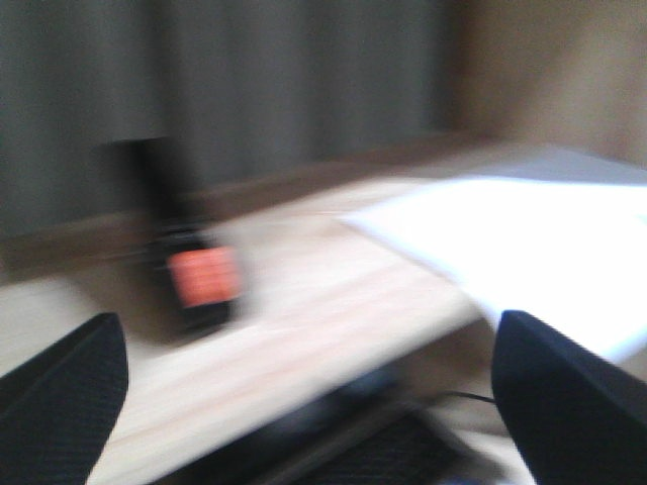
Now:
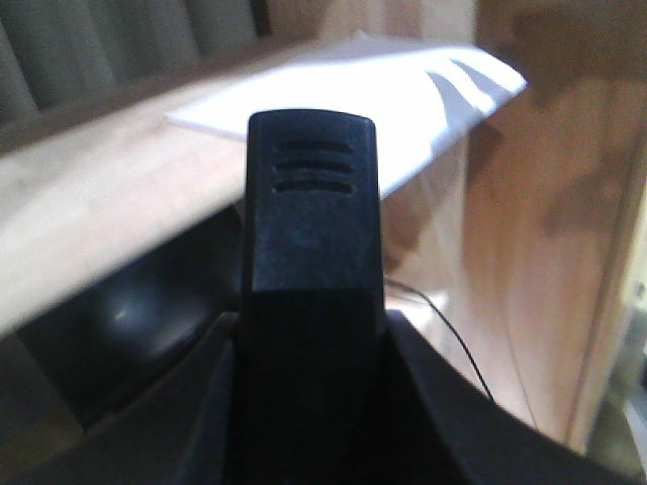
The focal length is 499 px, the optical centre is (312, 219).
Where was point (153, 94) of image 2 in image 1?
[327, 184]
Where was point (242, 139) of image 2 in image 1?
[431, 272]
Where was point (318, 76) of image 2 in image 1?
[513, 197]
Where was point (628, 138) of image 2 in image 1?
out of view
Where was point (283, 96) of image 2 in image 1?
[473, 217]
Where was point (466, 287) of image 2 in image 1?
hidden
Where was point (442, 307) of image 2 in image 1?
hidden
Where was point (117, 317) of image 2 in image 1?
hidden
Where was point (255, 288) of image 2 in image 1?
moved
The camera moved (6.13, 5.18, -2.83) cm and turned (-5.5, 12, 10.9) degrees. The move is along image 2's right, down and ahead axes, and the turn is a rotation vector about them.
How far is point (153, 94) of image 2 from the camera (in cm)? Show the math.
In image 1: (327, 184)
Lens distortion: small
Corrected for the turn = (327, 184) rotated by (5.5, -12, -10.9) degrees = (210, 142)
Parallax in x = 210 - 153 = 57 px
Pixels from centre = 210 - 312 = -102 px
Depth = (focal length * move right - pixels from centre * move ahead) / parallax = (499 * 6.13 - (-102) * (-2.83)) / 57 = (3058.87 - 288.66) / 57 = 2770.21 / 57 = 48.6 cm
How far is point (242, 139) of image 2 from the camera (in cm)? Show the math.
In image 1: (431, 272)
Lens distortion: small
Corrected for the turn = (431, 272) rotated by (5.5, -12, -10.9) degrees = (328, 210)
Parallax in x = 328 - 242 = 86 px
Pixels from centre = 328 - 312 = 16 px
Depth = (focal length * move right - pixels from centre * move ahead) / parallax = (499 * 6.13 - 16 * (-2.83)) / 86 = (3058.87 - (-45.28)) / 86 = 3104.15 / 86 = 36.1 cm
